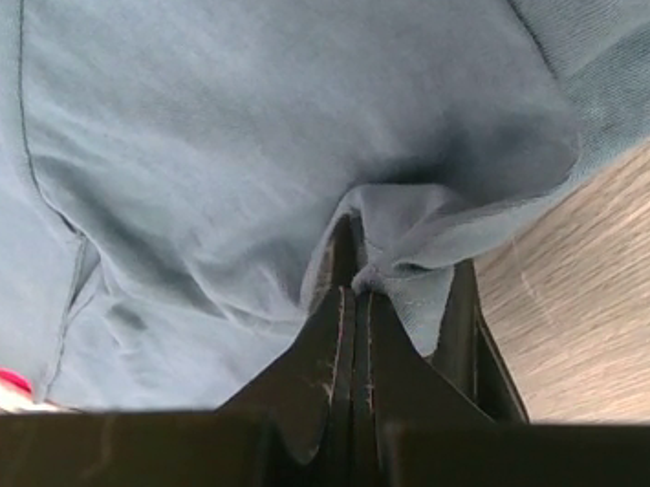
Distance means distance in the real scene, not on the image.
How much distance lies between the spot at pixel column 141, row 182 and the spot at pixel column 167, row 185, point to point?
=> 1.1 cm.
How much distance lies between the spot at pixel column 639, row 4 and the spot at pixel column 515, row 367, point to point?
[A] 38.9 cm
[B] 18.6 cm
[C] 8.9 cm
[D] 4.3 cm
=> B
How much distance lies between the spot at pixel column 24, row 176 and the spot at pixel column 326, row 259, point to point?
[A] 13.2 cm
[B] 26.2 cm
[C] 102.6 cm
[D] 51.8 cm
=> A
